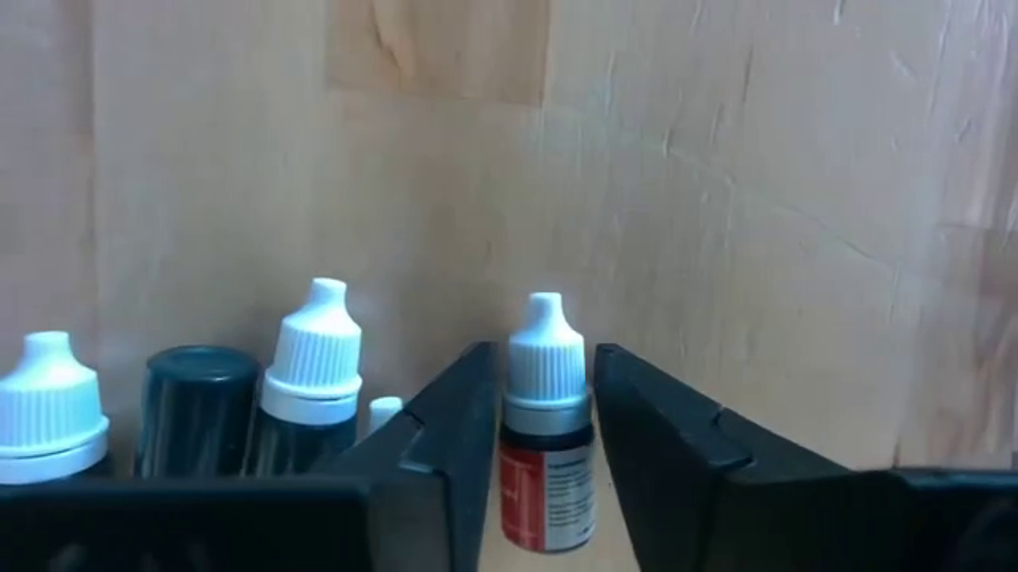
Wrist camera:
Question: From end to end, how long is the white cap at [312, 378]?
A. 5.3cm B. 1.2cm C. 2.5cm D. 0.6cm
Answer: C

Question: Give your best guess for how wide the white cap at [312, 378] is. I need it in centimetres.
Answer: 1.4cm

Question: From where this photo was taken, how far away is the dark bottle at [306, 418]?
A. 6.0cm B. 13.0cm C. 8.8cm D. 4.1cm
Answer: C

